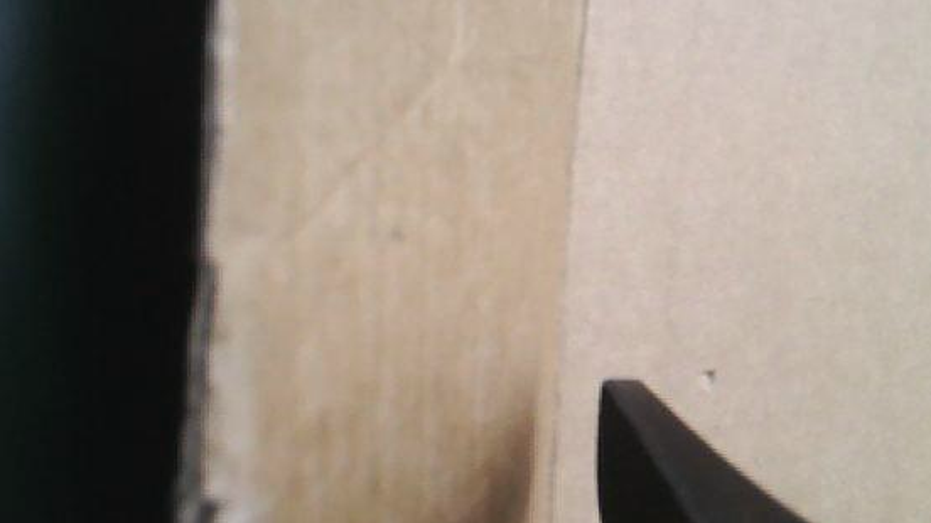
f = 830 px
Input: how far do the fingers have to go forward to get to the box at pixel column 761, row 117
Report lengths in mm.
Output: About 76mm.
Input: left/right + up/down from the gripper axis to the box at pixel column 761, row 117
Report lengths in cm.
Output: 6.6cm right / 3.0cm up.
